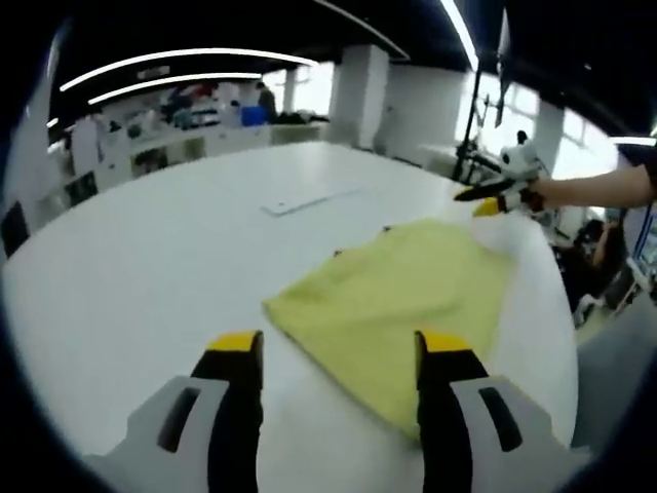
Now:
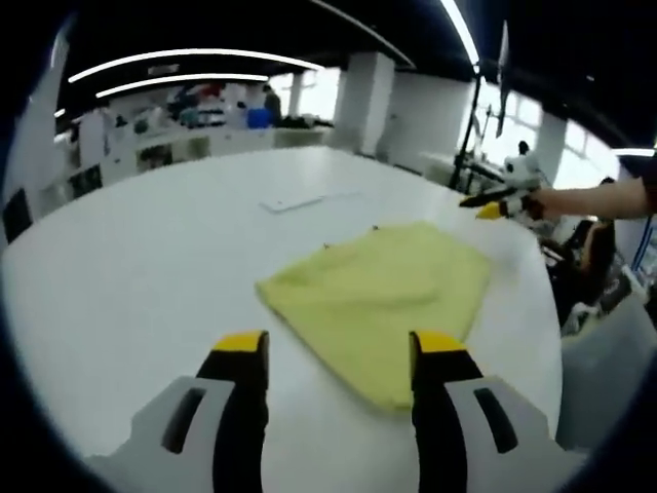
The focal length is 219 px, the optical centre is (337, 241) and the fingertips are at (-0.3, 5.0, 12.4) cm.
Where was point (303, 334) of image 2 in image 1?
[319, 358]
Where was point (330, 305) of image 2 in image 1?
[346, 323]
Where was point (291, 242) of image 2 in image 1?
[296, 250]
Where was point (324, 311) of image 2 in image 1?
[340, 331]
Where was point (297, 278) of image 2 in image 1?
[307, 293]
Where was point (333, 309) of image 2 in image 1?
[348, 328]
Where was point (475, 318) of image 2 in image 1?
[496, 328]
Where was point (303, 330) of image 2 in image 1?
[319, 354]
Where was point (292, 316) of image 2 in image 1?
[305, 339]
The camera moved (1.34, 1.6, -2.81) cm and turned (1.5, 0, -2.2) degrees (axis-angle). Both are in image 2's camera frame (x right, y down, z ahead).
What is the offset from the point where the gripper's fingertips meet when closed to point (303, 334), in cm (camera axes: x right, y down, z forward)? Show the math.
Match in image 1: (319, 358)
Lens distortion: too large to triangulate
Estimated depth ≈ 18.9 cm
Right of the camera ≈ -3.2 cm
Down from the camera ≈ 8.7 cm
Offset = (right, down, depth) - fingertips = (-3.2, 8.7, 18.9) - (-0.3, 5.0, 12.4) = (-2.9, 3.7, 6.5) cm
Between the fingers? no
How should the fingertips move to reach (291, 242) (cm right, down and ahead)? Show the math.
Match in image 1: (296, 250)
Lens distortion: small
Without the rotation = (296, 250) rotated by (-1.5, 0, 2.2) degrees = (296, 254)
Parallax in y = 254 - 242 = 12 px
Pixels from centre = 254 - 241 = 13 px
Depth = (focal length × move down - pixels from centre × move ahead) / parallax = (219 × 1.6 - 13 × (-2.81)) / 12 = (350.4 - (-36.53)) / 12 = 386.93 / 12 = 32.2 cm
Right of the camera ≈ -7.0 cm
Down from the camera ≈ 0.3 cm
Offset = (right, down, depth) - fingertips = (-7.0, 0.3, 32.2) - (-0.3, 5.0, 12.4) = (-6.7, -4.7, 19.8) cm
Between the fingers? no
